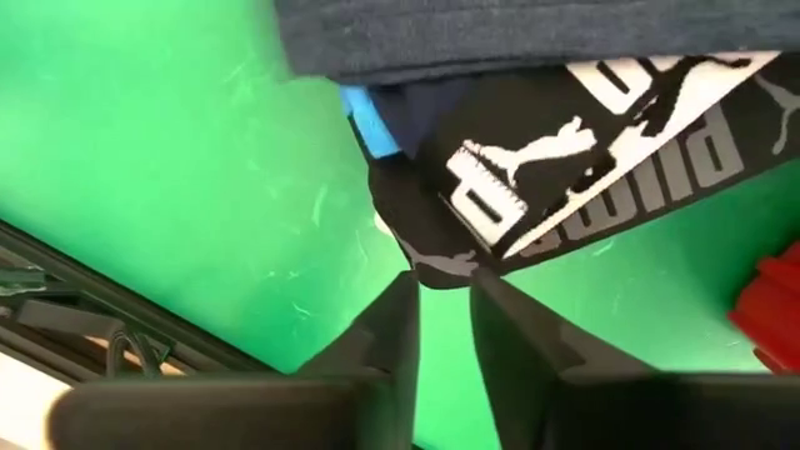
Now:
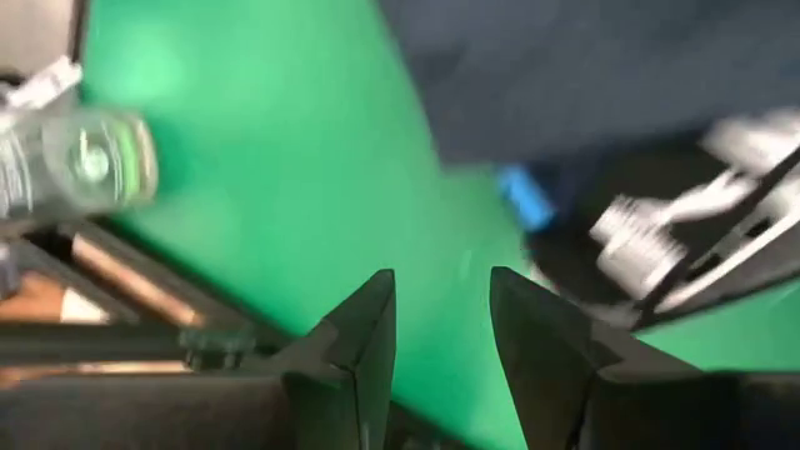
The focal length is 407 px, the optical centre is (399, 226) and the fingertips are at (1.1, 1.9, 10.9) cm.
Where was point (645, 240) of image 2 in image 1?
[496, 185]
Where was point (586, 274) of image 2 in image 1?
[433, 221]
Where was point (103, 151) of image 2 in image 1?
out of view
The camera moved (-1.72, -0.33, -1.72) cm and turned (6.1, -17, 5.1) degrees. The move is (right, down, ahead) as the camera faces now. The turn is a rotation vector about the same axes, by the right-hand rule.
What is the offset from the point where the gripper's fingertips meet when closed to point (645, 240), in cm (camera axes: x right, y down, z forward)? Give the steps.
Match in image 1: (496, 185)
Lens distortion: too large to triangulate
Depth by eye ~ 12.5 cm
Right of the camera = (x - centre x) * depth / focal length = (645 - 399) * 12.5 / 407 = 7.6 cm
Down from the camera = (y - centre y) * depth / focal length = (240 - 226) * 12.5 / 407 = 0.4 cm
Offset = (right, down, depth) - fingertips = (7.6, 0.4, 12.5) - (1.1, 1.9, 10.9) = (6.5, -1.5, 1.6) cm
Would closing now pinch that exact spot? no
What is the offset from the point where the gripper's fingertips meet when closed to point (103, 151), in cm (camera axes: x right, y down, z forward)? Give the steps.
Match in image 1: out of view, so can't triangulate
Depth by eye ~ 26.5 cm
Right of the camera ~ -19.6 cm
Down from the camera ~ -4.9 cm
Offset = (right, down, depth) - fingertips = (-19.6, -4.9, 26.5) - (1.1, 1.9, 10.9) = (-20.7, -6.8, 15.6) cm
Would closing now pinch that exact spot? no
